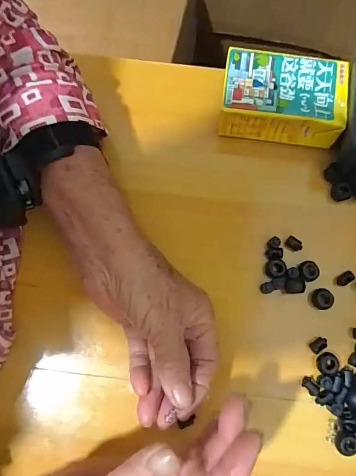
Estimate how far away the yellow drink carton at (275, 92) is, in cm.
32.3
